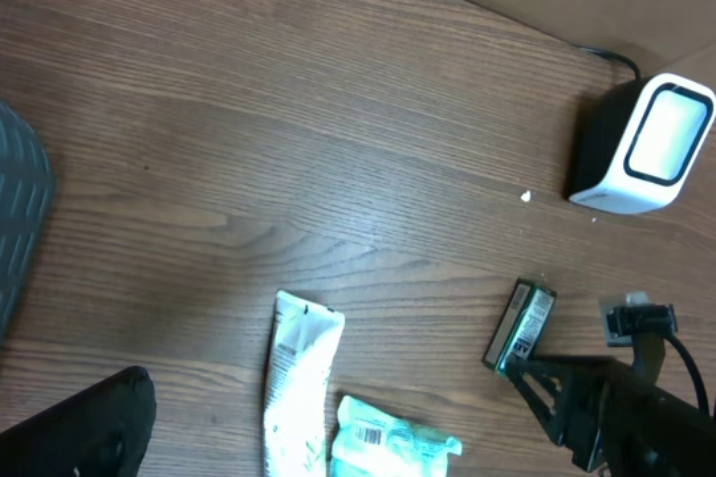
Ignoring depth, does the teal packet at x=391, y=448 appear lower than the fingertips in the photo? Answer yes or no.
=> Yes.
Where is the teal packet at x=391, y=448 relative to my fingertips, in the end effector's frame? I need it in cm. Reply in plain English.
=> In the end effector's own frame, reaching the teal packet at x=391, y=448 takes a move of 1.8 centimeters to the right, 24.1 centimeters down and 17.4 centimeters forward.
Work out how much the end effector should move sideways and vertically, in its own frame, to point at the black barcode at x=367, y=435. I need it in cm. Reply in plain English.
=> The in-plane displacement from the gripper axis to the black barcode at x=367, y=435 amounts to 0.2 centimeters to the left and 23.2 centimeters down.
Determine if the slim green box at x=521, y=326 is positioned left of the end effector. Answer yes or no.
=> no
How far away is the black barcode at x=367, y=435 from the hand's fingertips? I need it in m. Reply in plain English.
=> Straight-line range from the fingertips to the black barcode at x=367, y=435: 0.293 meters.
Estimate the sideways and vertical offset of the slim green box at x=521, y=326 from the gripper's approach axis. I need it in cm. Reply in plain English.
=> The in-plane displacement from the gripper axis to the slim green box at x=521, y=326 amounts to 14.4 centimeters to the right and 18.4 centimeters down.
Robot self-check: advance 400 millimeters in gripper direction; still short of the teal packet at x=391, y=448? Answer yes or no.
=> no
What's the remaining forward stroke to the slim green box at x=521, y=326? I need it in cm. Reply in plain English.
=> The forward distance from the fingertips along the gripper's axis to the slim green box at x=521, y=326 is 26.3 centimeters.
